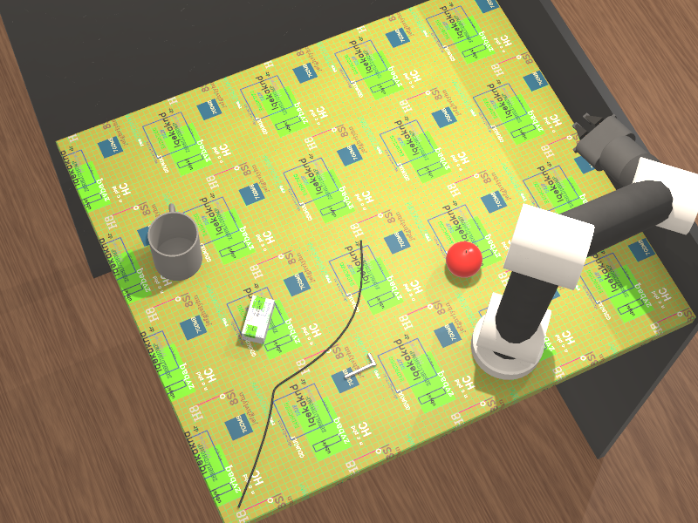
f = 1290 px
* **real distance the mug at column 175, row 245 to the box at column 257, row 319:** 0.23 m.
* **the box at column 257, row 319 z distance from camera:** 2.37 m.
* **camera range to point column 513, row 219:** 2.51 m.
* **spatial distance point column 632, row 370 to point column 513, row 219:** 0.54 m.
